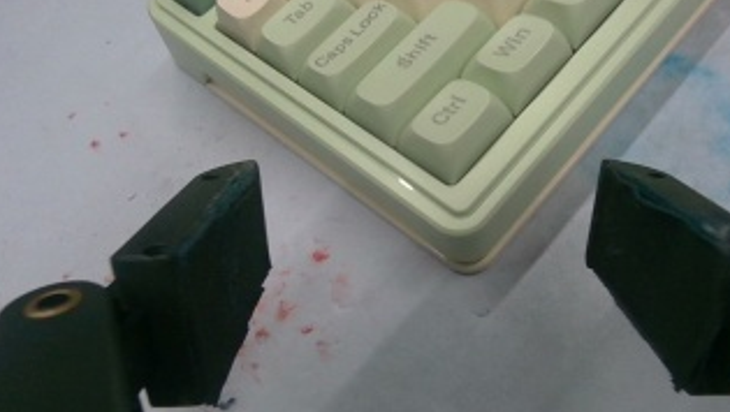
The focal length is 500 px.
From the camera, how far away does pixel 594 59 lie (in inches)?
4.61

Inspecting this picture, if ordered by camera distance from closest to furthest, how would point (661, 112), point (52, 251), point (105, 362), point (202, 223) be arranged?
point (105, 362), point (202, 223), point (661, 112), point (52, 251)

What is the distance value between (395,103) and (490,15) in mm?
36

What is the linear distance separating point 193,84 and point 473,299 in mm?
135

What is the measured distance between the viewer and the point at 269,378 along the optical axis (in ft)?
0.422

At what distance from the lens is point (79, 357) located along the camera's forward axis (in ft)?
0.211

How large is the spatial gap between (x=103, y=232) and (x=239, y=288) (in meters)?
0.099

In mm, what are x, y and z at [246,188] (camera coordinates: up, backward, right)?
(3, -100, -23)

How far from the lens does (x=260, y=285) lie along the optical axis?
0.350ft

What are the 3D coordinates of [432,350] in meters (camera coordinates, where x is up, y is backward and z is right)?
(-0.035, -0.119, 0.016)

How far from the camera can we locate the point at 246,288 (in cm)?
9.9

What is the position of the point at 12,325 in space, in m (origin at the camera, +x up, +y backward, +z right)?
(-0.016, -0.071, -0.048)

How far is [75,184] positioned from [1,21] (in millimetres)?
134

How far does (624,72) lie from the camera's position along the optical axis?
120mm

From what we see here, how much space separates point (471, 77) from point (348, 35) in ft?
0.117

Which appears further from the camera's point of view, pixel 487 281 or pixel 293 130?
pixel 293 130

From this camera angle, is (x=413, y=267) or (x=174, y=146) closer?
(x=413, y=267)

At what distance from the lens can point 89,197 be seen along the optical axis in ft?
0.601

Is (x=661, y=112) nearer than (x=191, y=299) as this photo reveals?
No

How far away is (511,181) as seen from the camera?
0.365ft

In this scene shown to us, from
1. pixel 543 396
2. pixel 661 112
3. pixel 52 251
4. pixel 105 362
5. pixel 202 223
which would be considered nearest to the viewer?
pixel 105 362

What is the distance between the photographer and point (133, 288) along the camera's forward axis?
3.01 inches

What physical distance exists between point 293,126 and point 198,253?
0.217ft
